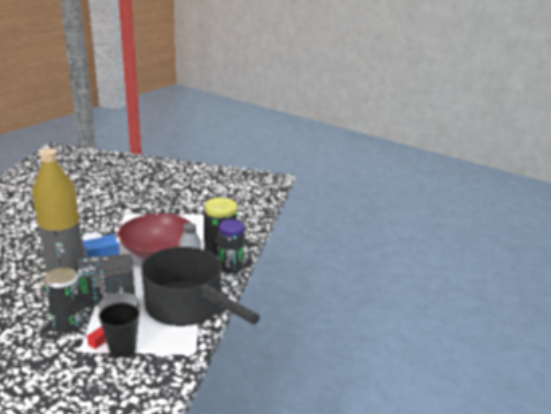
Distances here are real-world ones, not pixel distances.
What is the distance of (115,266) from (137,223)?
0.887ft

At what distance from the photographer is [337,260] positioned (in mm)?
2651

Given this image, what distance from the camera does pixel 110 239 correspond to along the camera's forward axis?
4.494 feet

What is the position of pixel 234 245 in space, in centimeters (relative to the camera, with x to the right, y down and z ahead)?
(-9.6, 8.9, 133.8)

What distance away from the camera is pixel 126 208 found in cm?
164.7

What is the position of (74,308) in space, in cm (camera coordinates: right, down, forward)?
(-39.8, 20.0, 112.7)

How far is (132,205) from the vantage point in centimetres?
166.7

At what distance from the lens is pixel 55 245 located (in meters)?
1.223

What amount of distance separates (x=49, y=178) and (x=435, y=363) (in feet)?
4.878

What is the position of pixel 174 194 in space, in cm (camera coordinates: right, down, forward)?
(-30.2, -3.7, 174.7)

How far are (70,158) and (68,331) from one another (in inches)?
36.98

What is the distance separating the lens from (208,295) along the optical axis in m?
1.138

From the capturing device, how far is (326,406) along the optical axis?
6.040ft

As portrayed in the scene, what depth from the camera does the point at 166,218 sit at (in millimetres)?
1516

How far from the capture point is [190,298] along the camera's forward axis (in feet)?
3.812

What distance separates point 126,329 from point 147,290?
0.140 meters
